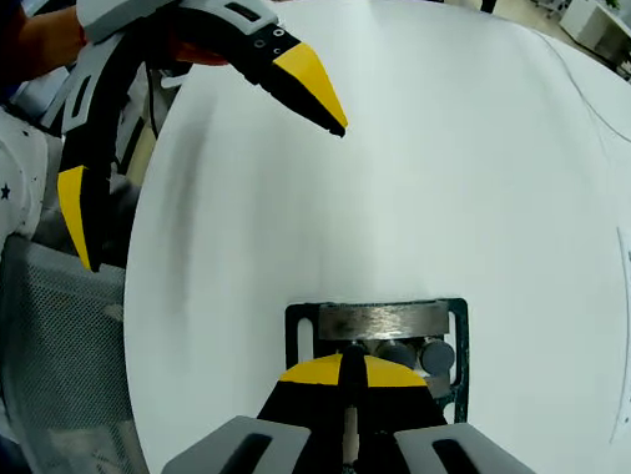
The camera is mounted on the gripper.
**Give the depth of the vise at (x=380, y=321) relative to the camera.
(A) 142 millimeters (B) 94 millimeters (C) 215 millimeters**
(A) 142 millimeters

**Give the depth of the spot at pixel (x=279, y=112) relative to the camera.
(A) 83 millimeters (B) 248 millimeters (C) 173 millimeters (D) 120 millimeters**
(B) 248 millimeters

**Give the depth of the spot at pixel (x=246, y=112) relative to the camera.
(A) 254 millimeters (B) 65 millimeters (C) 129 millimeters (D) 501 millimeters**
(A) 254 millimeters

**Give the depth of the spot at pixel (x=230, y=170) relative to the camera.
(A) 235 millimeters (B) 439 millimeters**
(A) 235 millimeters

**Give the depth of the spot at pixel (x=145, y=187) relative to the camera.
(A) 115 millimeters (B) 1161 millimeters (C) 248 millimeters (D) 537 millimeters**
(C) 248 millimeters

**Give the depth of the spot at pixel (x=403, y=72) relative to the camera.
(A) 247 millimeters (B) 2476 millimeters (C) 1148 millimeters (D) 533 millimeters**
(A) 247 millimeters

